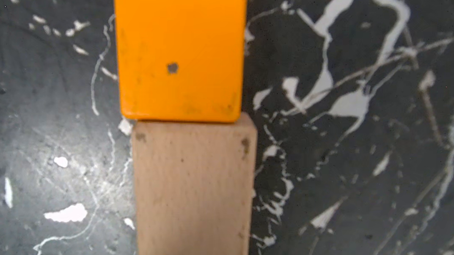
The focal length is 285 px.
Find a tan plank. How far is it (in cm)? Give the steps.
Pixel: (191, 204)
Opposite edges: (138, 251), (248, 244)
Size in pixels = sqrt((248 - 138)**2 + (251 - 244)**2) = 110 px
Physical size ~ 2.8 cm
Depth = focal length * physical size / size in pixels = 285 * 2.8 / 110 = 7.3 cm
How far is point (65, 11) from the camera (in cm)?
7.7
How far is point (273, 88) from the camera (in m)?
0.078
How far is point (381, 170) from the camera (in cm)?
8.2
